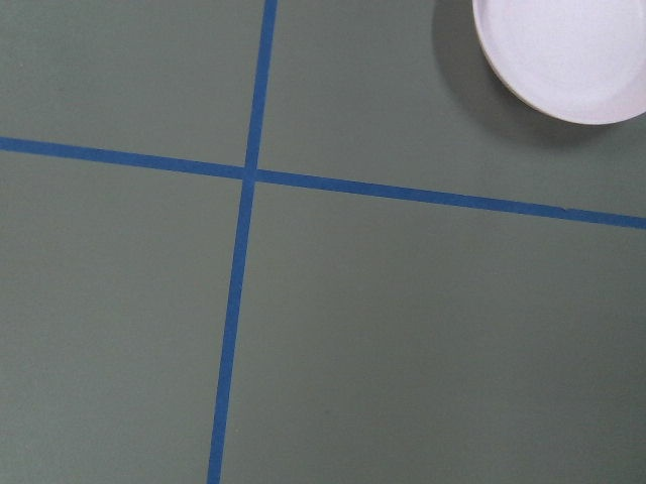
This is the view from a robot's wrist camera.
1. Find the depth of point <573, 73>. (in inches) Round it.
15
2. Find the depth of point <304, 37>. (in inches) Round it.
15
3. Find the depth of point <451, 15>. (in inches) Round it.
15
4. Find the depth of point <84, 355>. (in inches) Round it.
14
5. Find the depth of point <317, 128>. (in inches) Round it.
15
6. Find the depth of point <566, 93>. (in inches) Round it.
15
